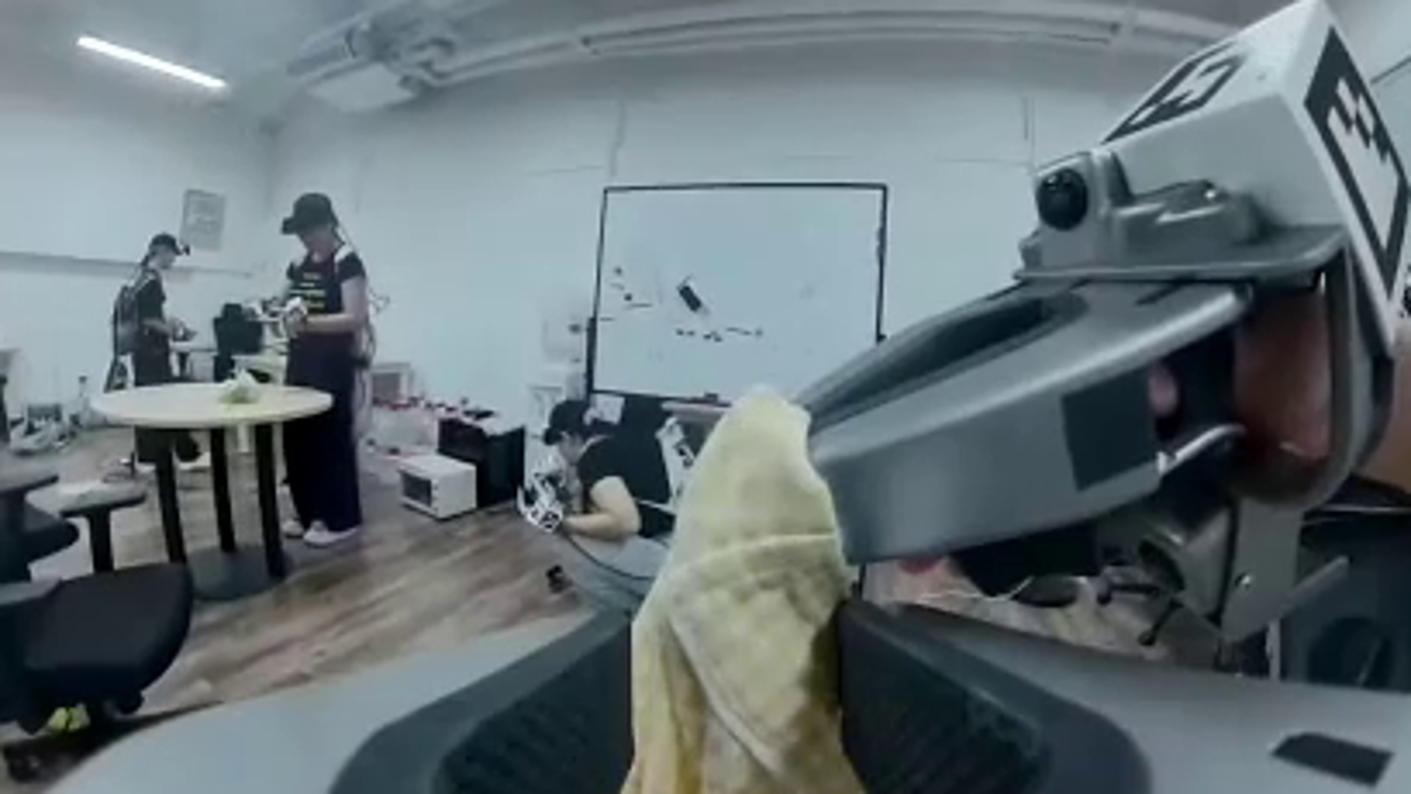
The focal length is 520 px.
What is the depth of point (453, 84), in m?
3.549
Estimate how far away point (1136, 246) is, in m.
0.113
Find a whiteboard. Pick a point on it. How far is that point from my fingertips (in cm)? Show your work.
Where the fingertips would meet: pixel (769, 599), depth ≈ 11.0 cm
Whiteboard: pixel (729, 291), depth ≈ 208.4 cm
Forward = object depth - fingertip depth = 208.4 - 11.0 = 197.4 cm
Right of the fingertips ≈ -2.5 cm
Down from the fingertips ≈ -32.6 cm
Distance = √(forward² + right² + down²) = √(197.4² + (-2.5)² + (-32.6)²) = 200.1 cm
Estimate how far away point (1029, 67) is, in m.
2.565
